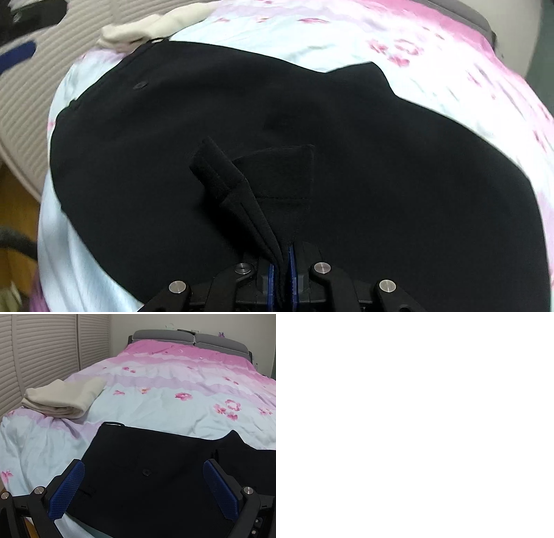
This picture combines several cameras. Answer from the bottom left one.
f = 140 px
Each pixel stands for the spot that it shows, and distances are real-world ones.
Measure how far the spot at (133, 533) and the spot at (135, 531) are from each other.
0.004 metres

Tell me the distance from the viewpoint to the bed near (169, 410).
0.446 metres

is the spot at (150, 322) behind the spot at (135, 441) depth-wise
Yes

Depth reading at the spot at (191, 479)?
0.225 metres

